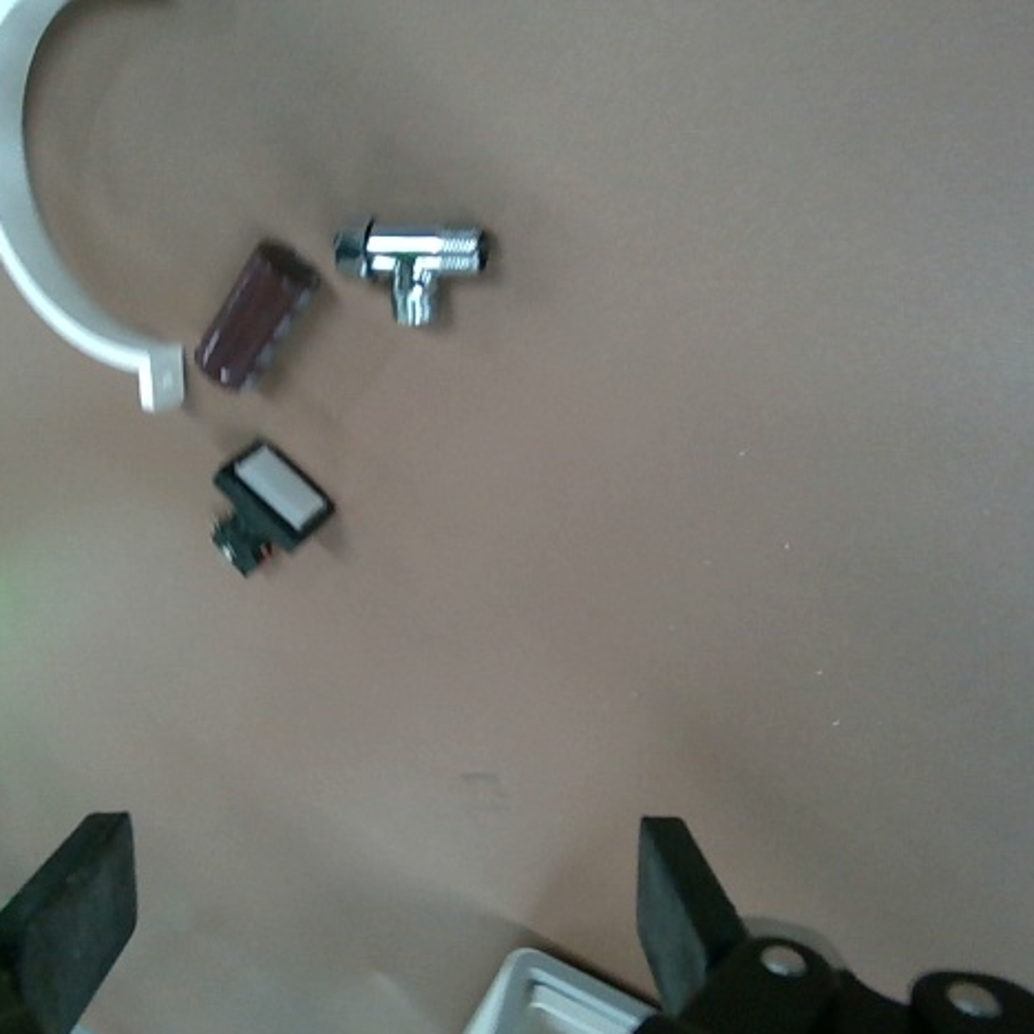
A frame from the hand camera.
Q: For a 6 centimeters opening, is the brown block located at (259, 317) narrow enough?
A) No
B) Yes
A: B
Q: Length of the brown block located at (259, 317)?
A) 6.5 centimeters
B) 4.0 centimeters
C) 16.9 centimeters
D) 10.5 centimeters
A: A
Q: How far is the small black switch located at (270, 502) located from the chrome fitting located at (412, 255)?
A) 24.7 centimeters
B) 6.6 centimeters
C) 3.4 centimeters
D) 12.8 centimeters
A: D
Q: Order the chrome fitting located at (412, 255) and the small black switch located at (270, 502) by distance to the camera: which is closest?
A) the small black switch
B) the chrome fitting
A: B
